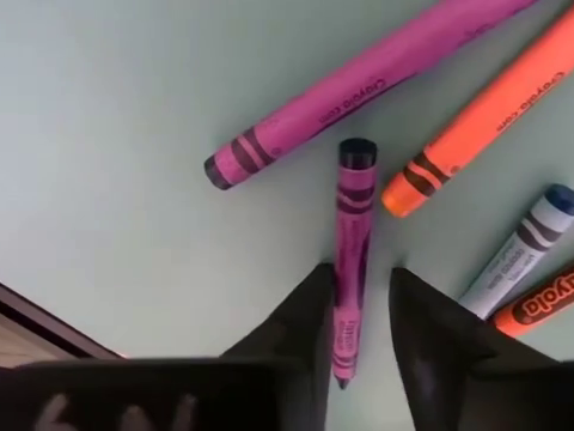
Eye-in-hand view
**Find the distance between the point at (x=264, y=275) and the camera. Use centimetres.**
11.2 centimetres

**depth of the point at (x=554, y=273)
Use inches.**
3.8 inches

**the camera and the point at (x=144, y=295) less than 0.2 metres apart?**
yes

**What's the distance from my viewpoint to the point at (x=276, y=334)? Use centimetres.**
6.6 centimetres

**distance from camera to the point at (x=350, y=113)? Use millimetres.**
76 millimetres

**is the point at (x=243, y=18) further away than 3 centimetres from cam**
yes

